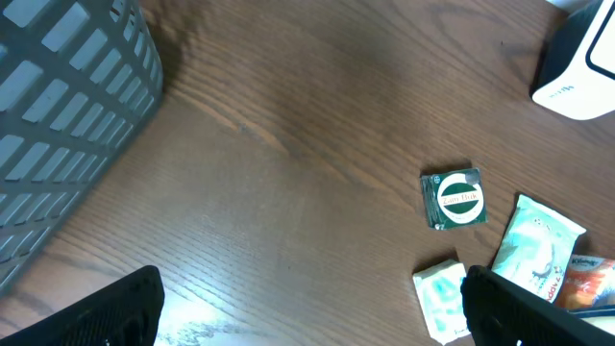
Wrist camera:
the green packet at (454, 196) span across:
6 cm
